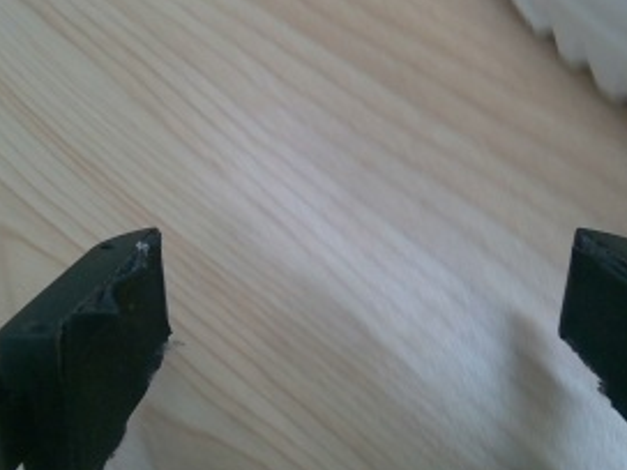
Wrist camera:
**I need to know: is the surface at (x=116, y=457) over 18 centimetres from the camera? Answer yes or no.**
no

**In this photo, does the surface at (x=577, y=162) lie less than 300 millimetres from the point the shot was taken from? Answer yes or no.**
yes

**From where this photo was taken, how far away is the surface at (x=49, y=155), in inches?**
It's roughly 6.3 inches from the lens.

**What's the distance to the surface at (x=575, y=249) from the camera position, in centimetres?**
About 8.6 centimetres from the camera.

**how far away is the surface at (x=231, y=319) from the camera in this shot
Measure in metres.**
Looks like 0.129 metres.

